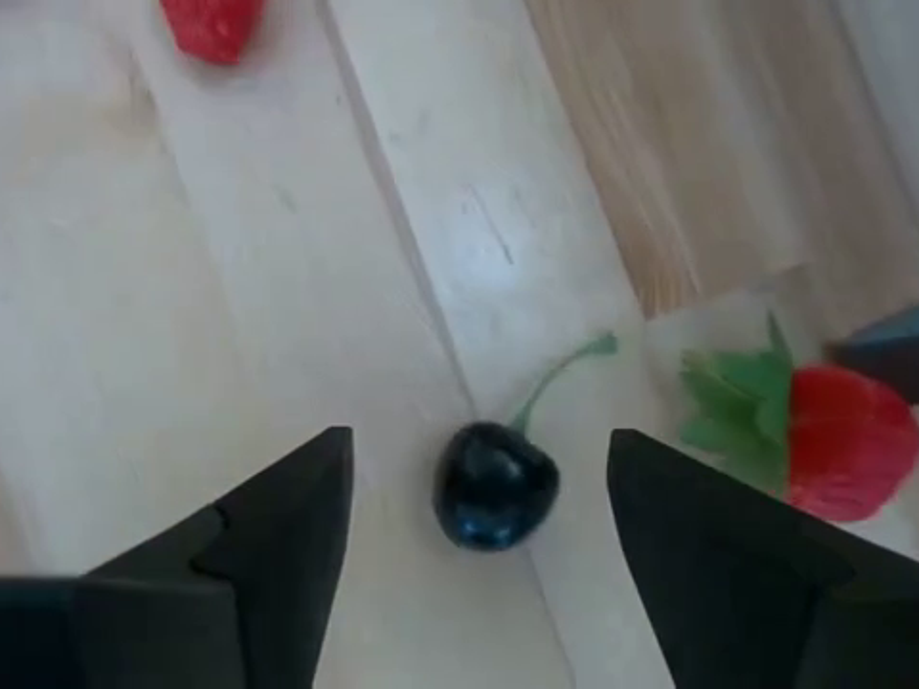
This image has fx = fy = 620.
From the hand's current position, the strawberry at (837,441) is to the right.
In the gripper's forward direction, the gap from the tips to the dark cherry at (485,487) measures 1 centimetre.
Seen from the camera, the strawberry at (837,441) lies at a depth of 12 centimetres.
